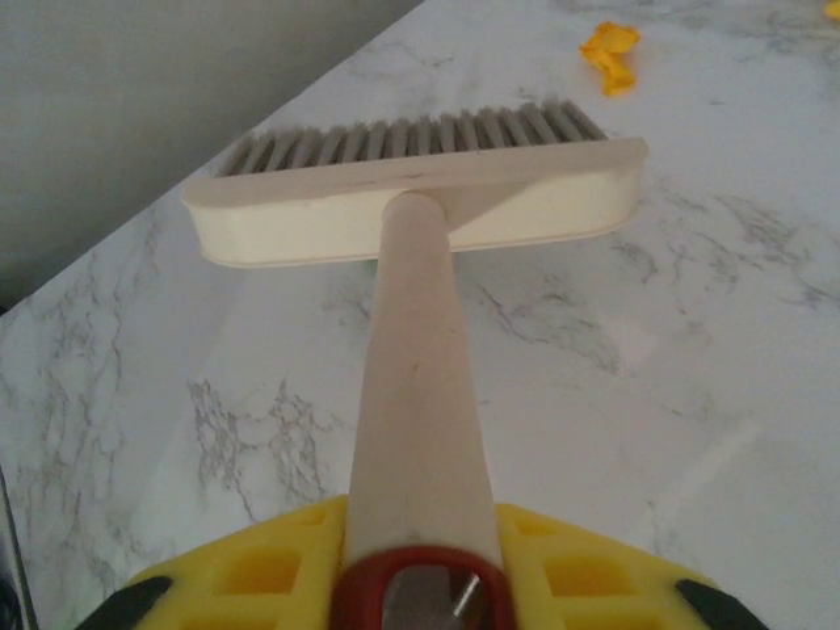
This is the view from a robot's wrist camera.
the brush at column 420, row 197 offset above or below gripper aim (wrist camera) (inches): up: 1.6
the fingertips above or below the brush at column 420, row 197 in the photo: below
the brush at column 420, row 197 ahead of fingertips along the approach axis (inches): 3.5
